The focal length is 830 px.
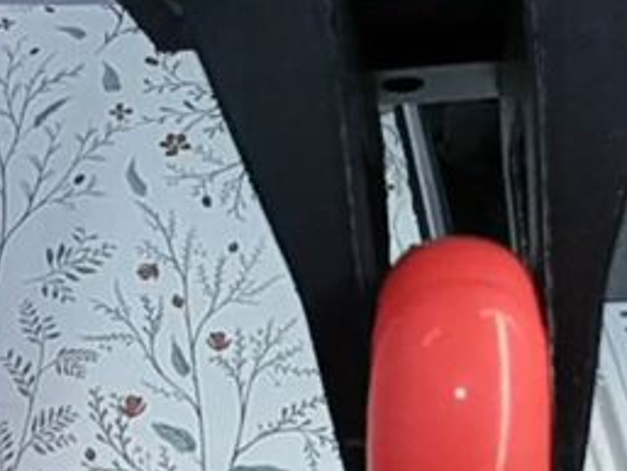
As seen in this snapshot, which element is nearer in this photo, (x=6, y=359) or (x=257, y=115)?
(x=257, y=115)

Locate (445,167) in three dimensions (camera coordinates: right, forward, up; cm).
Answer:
(8.1, 50.4, 4.1)

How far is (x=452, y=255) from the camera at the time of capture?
0.10 m

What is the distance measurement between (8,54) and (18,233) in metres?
0.16

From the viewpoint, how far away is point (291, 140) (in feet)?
0.34

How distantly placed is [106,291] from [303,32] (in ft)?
1.15

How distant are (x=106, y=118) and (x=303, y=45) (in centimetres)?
43.5

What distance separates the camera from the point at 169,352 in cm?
41.3

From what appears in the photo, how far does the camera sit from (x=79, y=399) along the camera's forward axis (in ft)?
1.28

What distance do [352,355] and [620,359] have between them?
0.36m

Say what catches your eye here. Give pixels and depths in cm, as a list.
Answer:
- red disc [462, 420]: 8.6 cm

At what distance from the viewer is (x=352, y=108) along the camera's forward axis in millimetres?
105

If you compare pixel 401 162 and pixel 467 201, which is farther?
pixel 401 162

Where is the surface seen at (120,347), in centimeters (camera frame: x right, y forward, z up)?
(-9.7, 41.1, -5.8)

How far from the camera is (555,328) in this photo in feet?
0.34

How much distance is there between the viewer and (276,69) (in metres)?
0.10

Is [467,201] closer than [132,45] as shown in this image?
Yes

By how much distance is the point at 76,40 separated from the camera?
561mm
